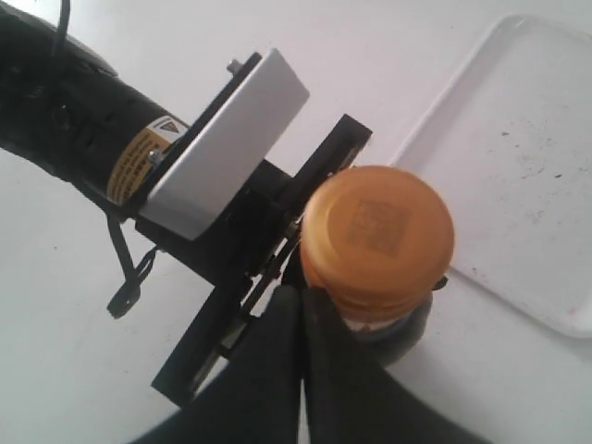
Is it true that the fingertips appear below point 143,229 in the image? Yes.
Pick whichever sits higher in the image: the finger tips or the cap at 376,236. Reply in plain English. The cap at 376,236 is higher in the image.
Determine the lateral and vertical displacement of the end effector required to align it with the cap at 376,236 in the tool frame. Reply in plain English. To center the cap at 376,236 on the tool axis, the gripper moves 0.9 inches to the right and 0.9 inches up.
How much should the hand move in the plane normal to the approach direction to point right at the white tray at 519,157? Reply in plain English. It's 7.8 inches to the right and 1.2 inches down.
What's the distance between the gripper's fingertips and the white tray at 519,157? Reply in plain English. 13.5 inches in a straight line.
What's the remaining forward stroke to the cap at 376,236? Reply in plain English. 0.2 inches forward.
